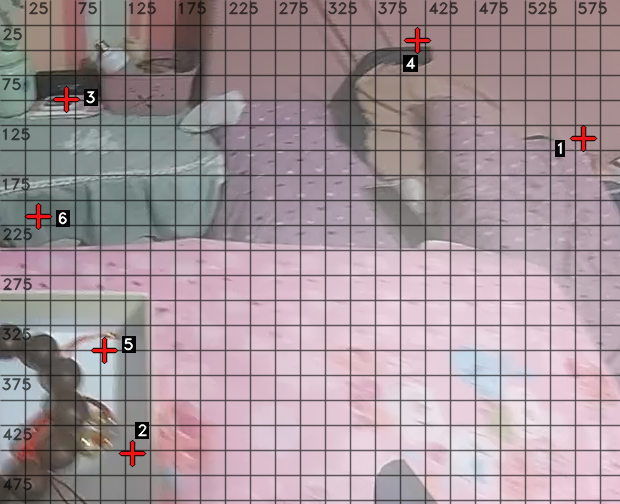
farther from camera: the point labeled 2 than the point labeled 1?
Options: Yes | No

No

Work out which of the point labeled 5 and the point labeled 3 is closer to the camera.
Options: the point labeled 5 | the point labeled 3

the point labeled 5

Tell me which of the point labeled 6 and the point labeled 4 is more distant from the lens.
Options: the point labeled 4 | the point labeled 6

the point labeled 4

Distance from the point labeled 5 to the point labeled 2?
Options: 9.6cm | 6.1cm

6.1cm

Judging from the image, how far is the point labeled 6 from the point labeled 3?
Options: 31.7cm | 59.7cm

31.7cm

